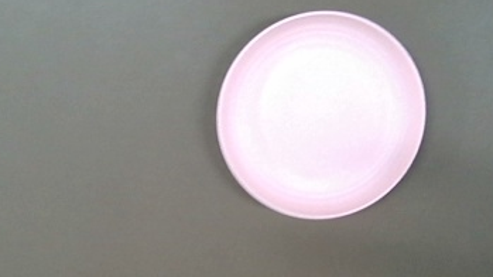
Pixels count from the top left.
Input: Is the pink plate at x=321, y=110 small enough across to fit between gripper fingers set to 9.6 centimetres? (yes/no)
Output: No.
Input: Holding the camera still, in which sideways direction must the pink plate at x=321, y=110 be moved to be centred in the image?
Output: left
